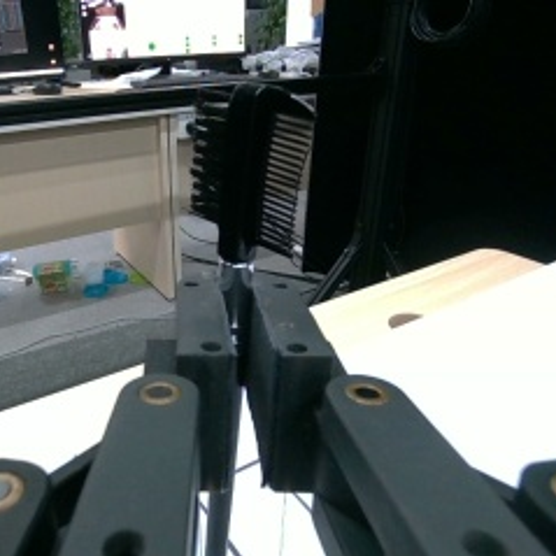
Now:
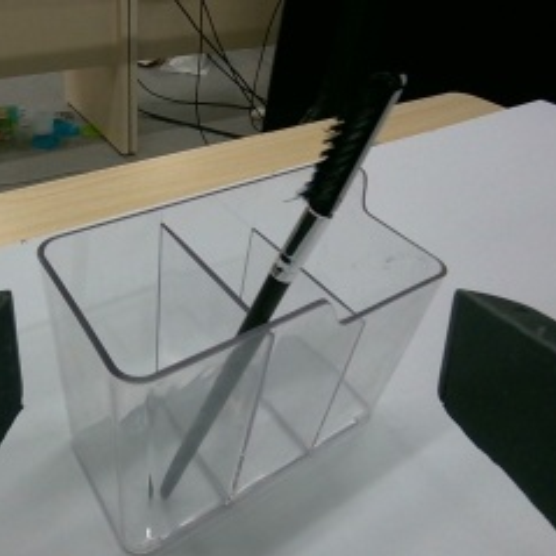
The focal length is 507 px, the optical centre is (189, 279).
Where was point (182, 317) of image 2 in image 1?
out of view
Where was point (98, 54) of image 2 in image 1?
[144, 213]
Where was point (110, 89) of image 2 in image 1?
[155, 241]
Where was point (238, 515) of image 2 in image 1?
out of view
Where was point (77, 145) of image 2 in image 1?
[126, 292]
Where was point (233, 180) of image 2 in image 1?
hidden
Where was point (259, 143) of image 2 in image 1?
hidden
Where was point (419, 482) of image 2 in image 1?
out of view
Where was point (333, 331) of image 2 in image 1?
out of view
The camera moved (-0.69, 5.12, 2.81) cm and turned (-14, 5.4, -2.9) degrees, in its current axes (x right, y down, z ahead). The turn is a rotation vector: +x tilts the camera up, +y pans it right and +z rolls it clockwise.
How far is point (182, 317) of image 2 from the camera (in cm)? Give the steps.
Same point in image 1: out of view, so can't triangulate
Depth by eye ≈ 17.4 cm
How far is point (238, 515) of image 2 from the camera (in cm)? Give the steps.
Same point in image 1: out of view, so can't triangulate
Depth by eye ≈ 19.5 cm
